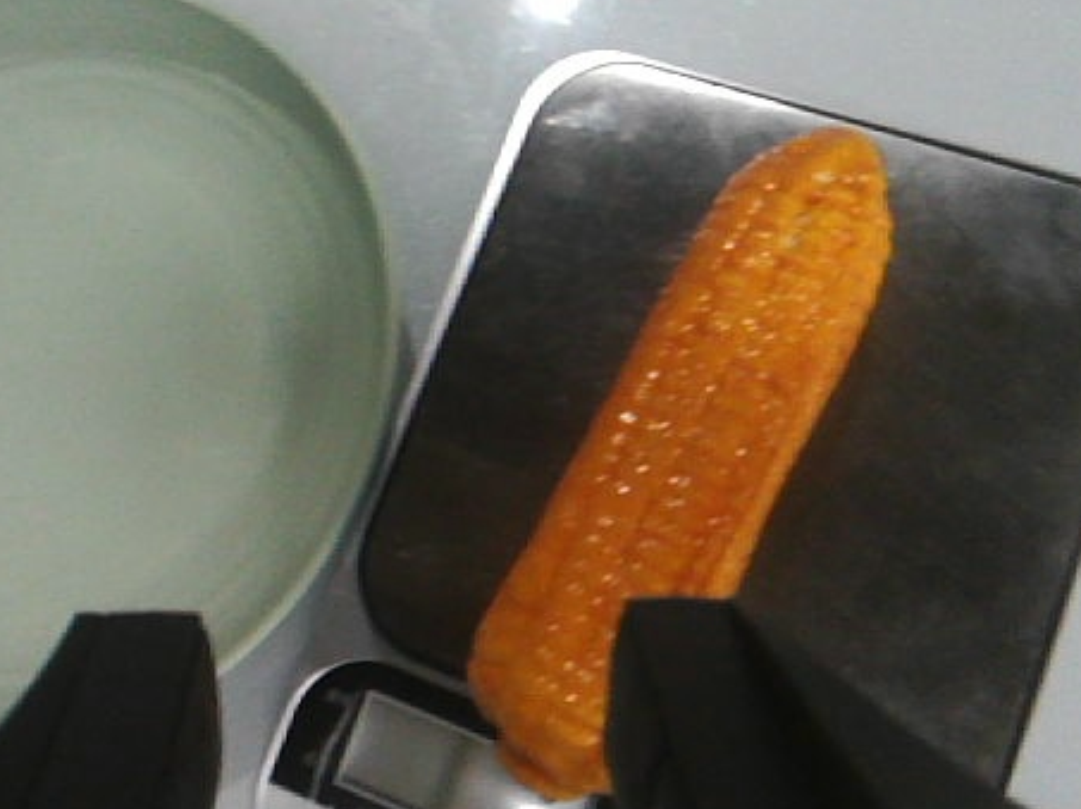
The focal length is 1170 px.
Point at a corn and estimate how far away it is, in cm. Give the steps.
Position in the image: (659, 507)
Edge pixels: (515, 776), (864, 137)
Size in pixels = sqrt((864 - 515)^2 + (776 - 137)^2) = 728 px
Actual size ≈ 14.0 cm
Distance from the camera = focal length * actual size / size in pixels = 1170 * 14.0 / 728 = 22.5 cm
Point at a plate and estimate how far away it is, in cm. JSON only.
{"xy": [27, 330], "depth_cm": 31.6}
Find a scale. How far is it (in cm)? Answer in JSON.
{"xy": [924, 538], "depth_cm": 24.1}
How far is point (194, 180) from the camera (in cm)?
31.6
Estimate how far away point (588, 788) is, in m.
0.211
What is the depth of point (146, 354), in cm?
31.0
